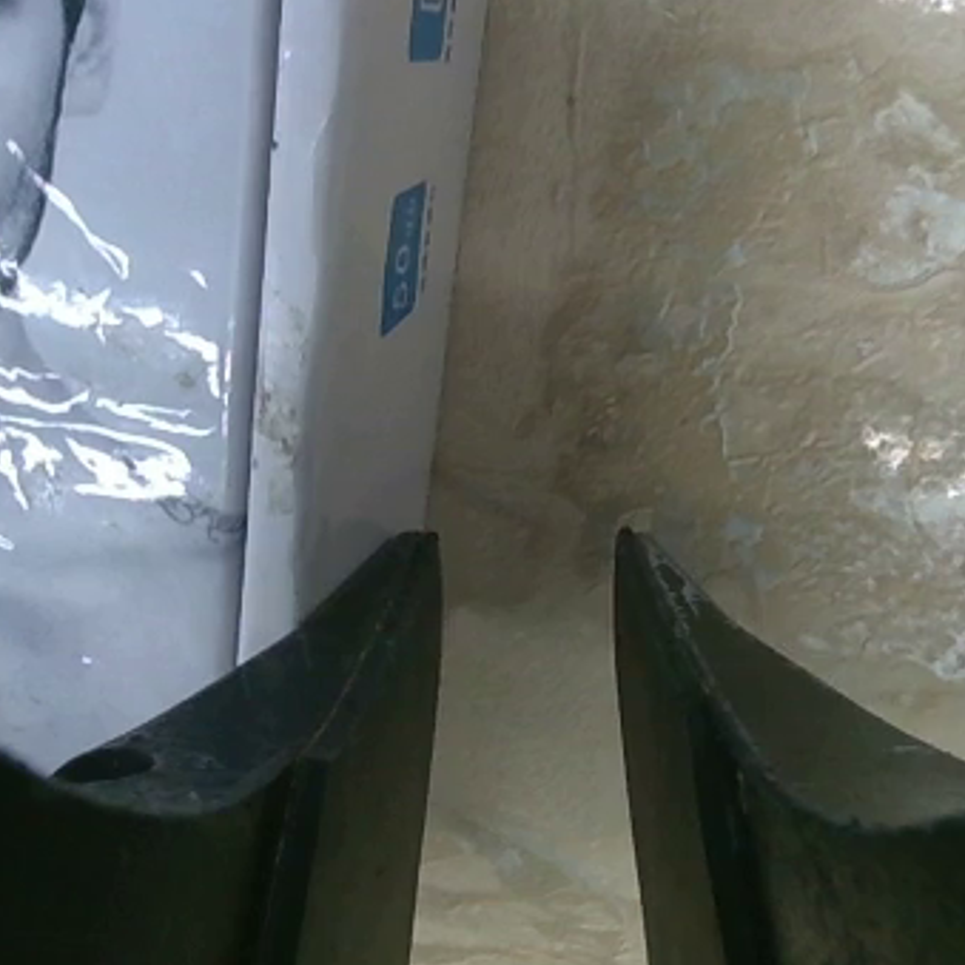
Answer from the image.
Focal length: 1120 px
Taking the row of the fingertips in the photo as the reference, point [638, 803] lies below it.
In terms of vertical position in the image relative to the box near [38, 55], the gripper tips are further down.
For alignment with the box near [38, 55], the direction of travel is left.
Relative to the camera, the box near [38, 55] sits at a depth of 4 inches.
